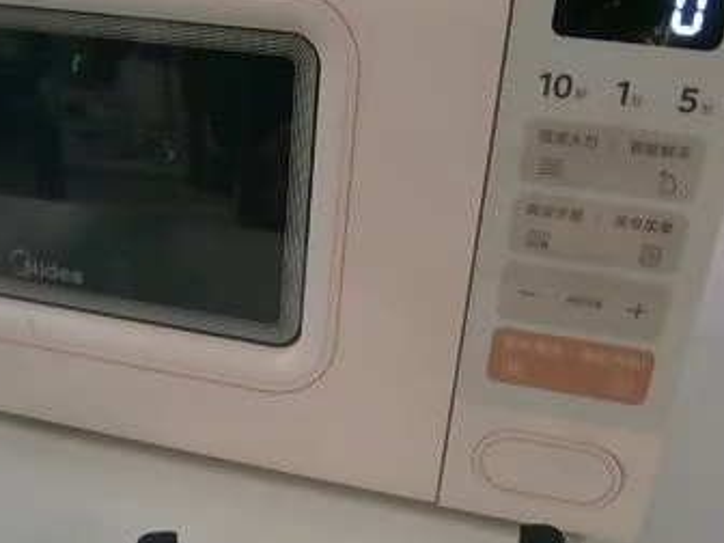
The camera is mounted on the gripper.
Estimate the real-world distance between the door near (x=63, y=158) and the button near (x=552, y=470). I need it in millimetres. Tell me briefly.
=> Measured point to point, the door near (x=63, y=158) and the button near (x=552, y=470) are 227 mm apart.
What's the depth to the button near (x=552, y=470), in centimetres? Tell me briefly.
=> In this image, the depth of the button near (x=552, y=470) is roughly 33 cm.
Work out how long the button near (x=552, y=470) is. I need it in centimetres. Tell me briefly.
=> The length of the button near (x=552, y=470) is about 6 cm.
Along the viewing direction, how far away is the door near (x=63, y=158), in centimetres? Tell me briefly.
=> The camera sees the door near (x=63, y=158) at a depth of 34 cm.
